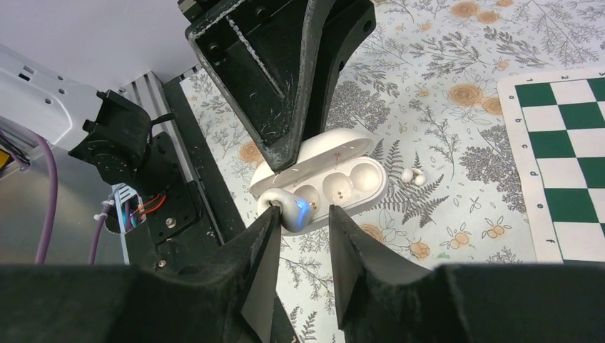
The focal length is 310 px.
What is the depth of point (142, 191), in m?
0.43
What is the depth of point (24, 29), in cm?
51.3
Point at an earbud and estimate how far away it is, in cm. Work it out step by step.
Position in the image: (295, 207)
Opposite edges: (260, 196), (309, 221)
Size in the image = √((309 − 260)² + (221 − 196)²) = 55 px
Real size ≈ 2.7 cm
Distance = focal length × real size / size in the image = 310 × 2.7 / 55 = 15.2 cm
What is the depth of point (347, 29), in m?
0.18
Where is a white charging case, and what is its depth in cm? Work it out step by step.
Position in the image: (334, 176)
Opposite edges: (301, 144), (328, 208)
Size in the image = √((328 − 301)² + (208 − 144)²) = 69 px
Real size ≈ 3.5 cm
Distance = focal length × real size / size in the image = 310 × 3.5 / 69 = 15.7 cm
